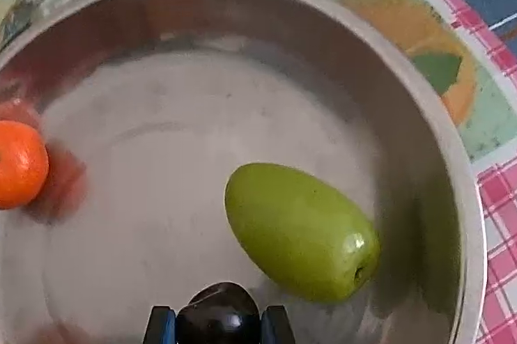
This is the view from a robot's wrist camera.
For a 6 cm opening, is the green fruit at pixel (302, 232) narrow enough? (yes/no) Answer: Yes
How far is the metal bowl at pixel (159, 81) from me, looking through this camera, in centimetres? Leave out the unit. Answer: 18.4
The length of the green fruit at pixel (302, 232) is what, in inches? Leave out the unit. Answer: 2.2
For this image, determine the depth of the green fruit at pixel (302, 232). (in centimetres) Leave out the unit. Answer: 12.5
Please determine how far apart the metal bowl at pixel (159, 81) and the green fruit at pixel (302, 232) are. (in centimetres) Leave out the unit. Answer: 10.1
